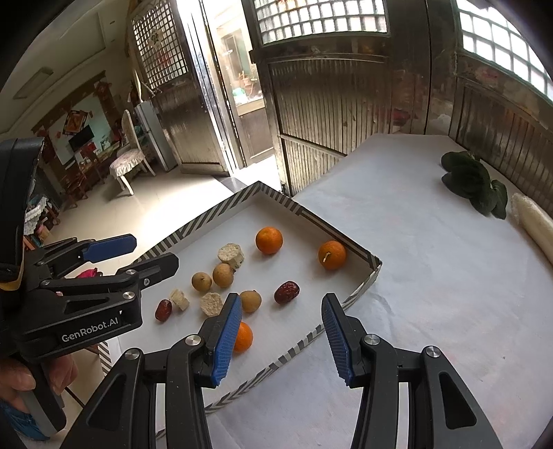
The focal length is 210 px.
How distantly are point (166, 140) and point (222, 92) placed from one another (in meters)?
1.086

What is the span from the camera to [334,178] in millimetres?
364

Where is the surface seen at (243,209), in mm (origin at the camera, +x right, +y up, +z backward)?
(-56, 56, -335)

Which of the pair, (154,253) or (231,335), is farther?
(154,253)

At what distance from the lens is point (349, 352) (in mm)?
71

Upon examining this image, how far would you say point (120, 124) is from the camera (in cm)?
310.3

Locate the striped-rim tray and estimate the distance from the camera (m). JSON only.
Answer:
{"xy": [362, 253], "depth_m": 0.218}

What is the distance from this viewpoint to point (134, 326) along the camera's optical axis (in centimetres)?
9.0

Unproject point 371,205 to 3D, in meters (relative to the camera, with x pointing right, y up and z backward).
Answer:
(0.142, 0.060, -0.302)

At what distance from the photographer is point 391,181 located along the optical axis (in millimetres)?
332

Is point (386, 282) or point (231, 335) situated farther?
point (386, 282)

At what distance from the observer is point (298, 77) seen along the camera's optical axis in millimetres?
685

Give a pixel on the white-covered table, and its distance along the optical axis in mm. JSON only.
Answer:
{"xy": [431, 294], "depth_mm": 197}

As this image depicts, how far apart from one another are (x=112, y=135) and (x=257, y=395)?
5.462 metres

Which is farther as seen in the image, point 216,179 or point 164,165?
point 164,165

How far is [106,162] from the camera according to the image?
289.4 cm

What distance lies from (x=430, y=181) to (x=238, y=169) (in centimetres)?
189.7

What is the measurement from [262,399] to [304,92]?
3.198ft

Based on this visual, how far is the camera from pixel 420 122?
440 millimetres
